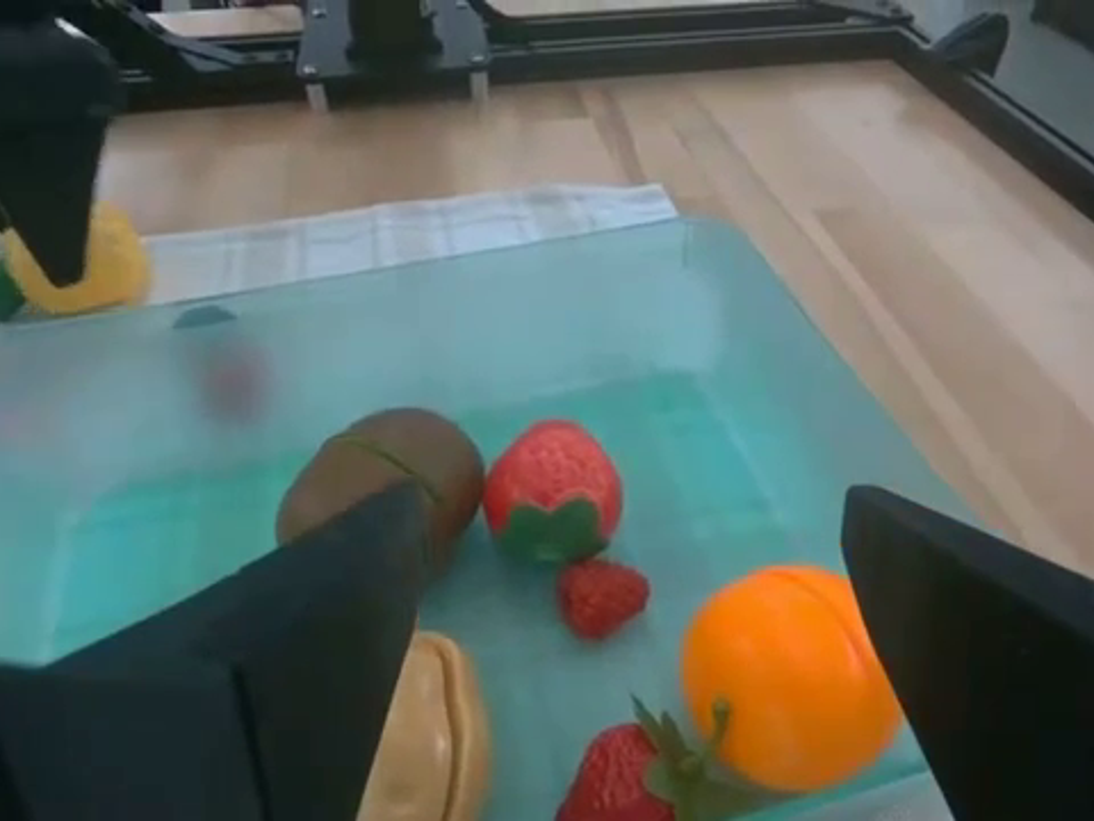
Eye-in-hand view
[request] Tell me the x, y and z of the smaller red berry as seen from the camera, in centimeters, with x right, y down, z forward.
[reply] (1.2, 5.5, 21.8)
